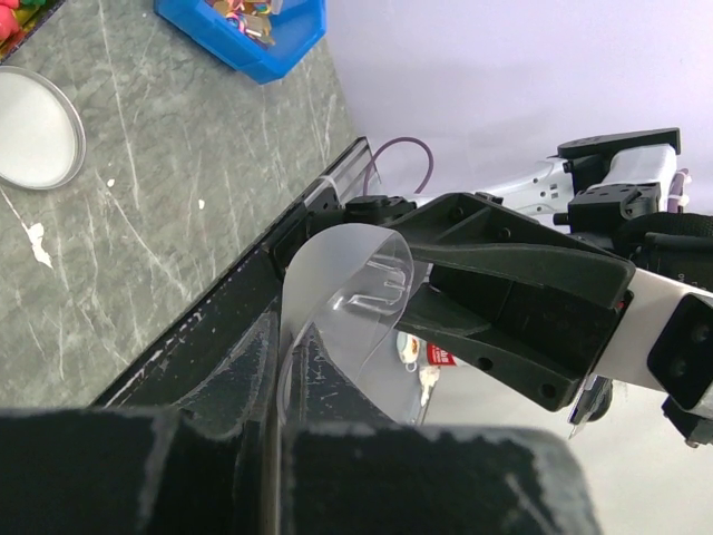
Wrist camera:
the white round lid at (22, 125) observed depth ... 32 cm
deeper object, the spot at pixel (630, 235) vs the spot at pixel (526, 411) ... the spot at pixel (526, 411)
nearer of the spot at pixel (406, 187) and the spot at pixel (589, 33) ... the spot at pixel (589, 33)
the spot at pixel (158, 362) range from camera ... 41 cm
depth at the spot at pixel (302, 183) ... 66 cm
